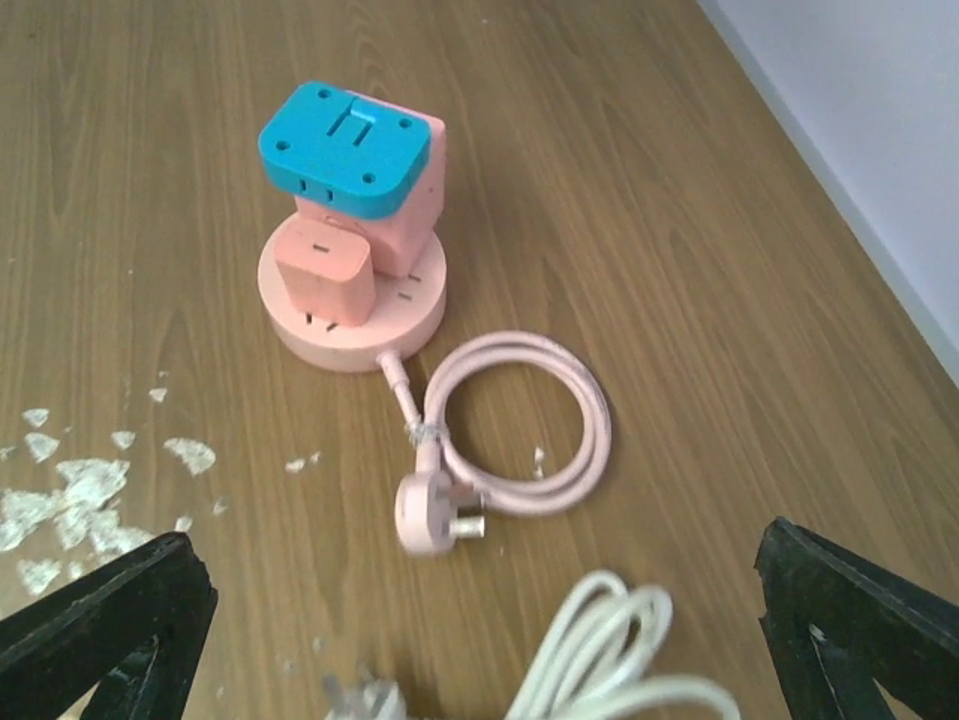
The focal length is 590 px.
- How far left/right must the TCP travel to sit in line with the pink socket block at <324, 261>? Tell me briefly.
- Something like 7 cm left.
- if the hand moves 10 cm straight ahead, does it still fall short of the pink socket block at <324, 261>
- Yes
